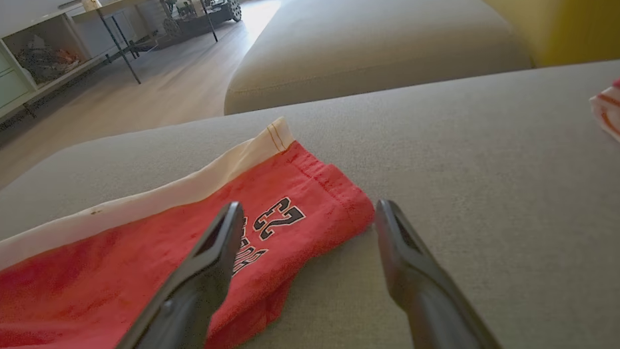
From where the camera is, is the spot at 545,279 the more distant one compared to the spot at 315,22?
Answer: no
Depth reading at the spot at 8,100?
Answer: That's 1.803m.
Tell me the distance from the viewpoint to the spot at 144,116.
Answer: Maybe 1.624m.
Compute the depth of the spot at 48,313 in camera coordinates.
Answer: Somewhere near 0.205m.
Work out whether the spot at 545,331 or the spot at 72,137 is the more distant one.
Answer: The spot at 72,137 is further.
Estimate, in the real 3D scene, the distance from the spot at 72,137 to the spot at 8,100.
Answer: About 0.590m, straight-line.
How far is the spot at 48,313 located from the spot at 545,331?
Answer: Approximately 0.288m.
